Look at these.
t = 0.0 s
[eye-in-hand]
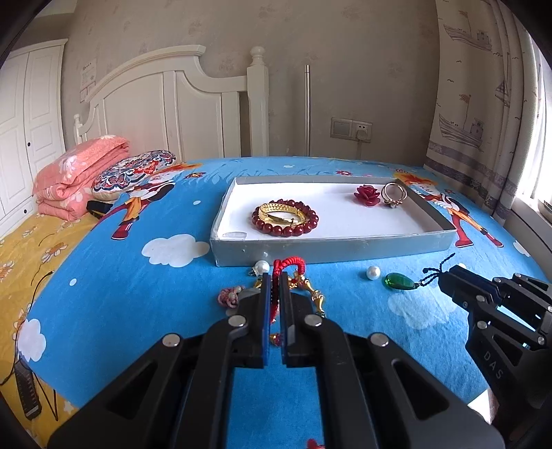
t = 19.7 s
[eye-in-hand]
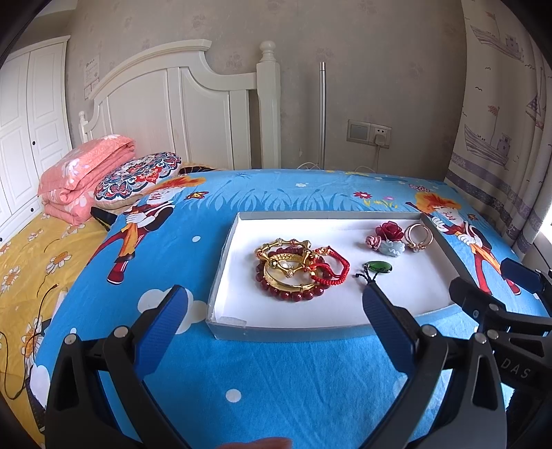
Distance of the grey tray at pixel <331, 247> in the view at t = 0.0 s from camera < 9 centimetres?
no
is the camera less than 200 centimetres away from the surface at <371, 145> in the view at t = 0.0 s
yes
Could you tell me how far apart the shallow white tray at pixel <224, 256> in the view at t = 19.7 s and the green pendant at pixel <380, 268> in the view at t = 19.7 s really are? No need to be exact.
18 centimetres
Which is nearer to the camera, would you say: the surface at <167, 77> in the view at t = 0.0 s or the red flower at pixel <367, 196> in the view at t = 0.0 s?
the red flower at pixel <367, 196> in the view at t = 0.0 s
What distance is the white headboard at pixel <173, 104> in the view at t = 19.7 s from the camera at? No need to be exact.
79 centimetres
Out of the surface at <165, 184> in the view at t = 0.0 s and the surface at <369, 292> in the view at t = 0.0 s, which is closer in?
the surface at <369, 292> in the view at t = 0.0 s
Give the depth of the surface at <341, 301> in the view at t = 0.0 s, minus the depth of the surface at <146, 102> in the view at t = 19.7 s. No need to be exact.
-64 centimetres
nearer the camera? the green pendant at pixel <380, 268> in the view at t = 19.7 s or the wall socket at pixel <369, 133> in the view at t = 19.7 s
the green pendant
